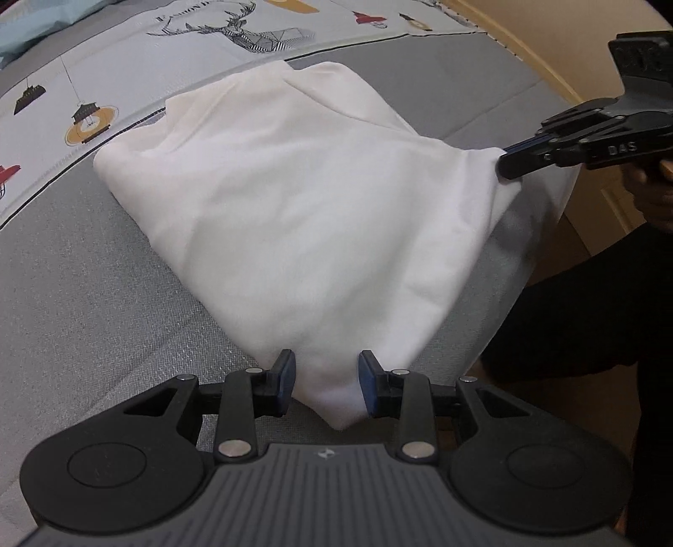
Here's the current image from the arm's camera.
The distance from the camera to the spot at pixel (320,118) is 22 cm.
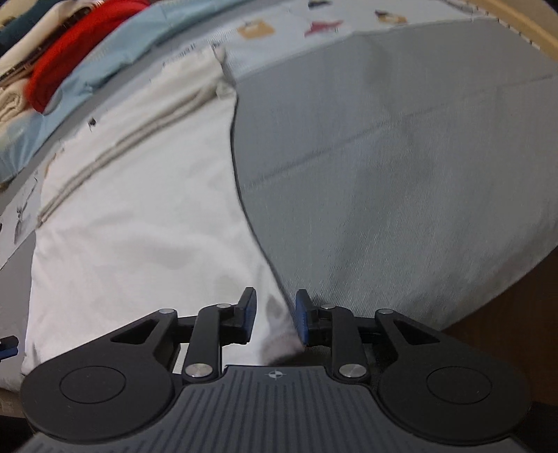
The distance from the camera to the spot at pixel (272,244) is 21 cm.
